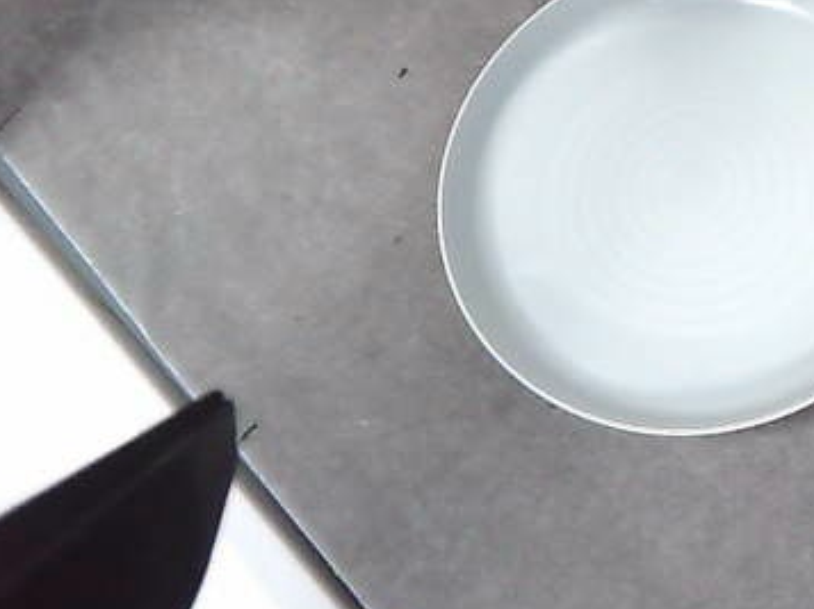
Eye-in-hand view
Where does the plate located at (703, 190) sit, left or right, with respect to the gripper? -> Relative to the end effector, the plate located at (703, 190) falls on the right.
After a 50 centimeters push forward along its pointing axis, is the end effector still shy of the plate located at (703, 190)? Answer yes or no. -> no
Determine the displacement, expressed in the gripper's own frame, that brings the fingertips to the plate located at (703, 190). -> Using the gripper's own axes, the move from the fingertips to the plate located at (703, 190) is 5.4 centimeters right, 6.8 centimeters down and 24.1 centimeters forward.
